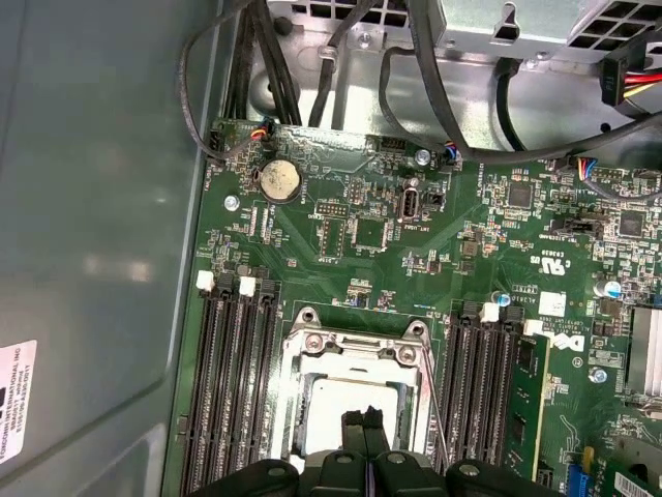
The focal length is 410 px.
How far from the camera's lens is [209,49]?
0.199 m

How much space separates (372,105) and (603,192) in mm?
123

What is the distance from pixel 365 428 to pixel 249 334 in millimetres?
86

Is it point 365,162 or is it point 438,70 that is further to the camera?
point 365,162

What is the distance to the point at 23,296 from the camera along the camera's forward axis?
0.332ft

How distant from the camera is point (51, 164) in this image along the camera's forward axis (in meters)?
0.104

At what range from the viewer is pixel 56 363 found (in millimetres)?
118

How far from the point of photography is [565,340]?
0.205 m

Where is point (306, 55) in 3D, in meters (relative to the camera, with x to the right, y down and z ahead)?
(-0.013, -0.112, 0.229)

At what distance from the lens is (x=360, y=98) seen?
0.225m

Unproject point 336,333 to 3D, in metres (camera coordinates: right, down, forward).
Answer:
(0.004, 0.039, 0.202)

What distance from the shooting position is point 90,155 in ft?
0.397

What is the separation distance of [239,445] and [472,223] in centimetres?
16.2

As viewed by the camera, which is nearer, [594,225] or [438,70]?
[438,70]

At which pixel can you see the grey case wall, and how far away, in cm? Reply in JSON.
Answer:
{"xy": [94, 206], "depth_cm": 12.6}

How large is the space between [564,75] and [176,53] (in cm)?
20.2

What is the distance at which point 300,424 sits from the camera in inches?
7.99

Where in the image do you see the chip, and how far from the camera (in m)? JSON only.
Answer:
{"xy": [350, 398], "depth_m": 0.198}
